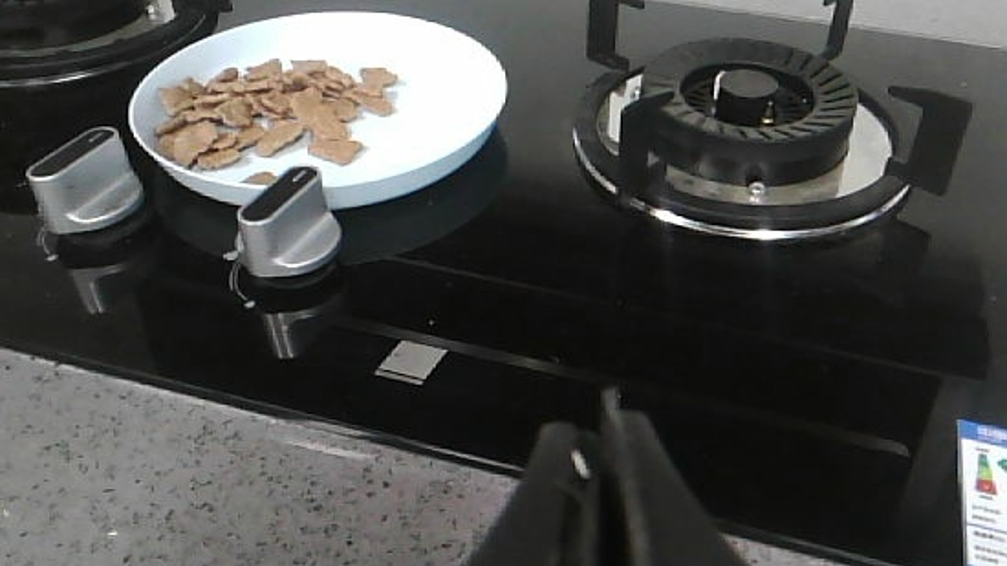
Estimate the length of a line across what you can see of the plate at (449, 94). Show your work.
Actual span ≈ 18.1 cm
Edges: (131, 102), (497, 115)
Span in the image = sqrt((497 - 131)^2 + (115 - 102)^2) = 366 px
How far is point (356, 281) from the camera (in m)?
0.381
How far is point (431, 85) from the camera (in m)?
0.508
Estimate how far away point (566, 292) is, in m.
0.380
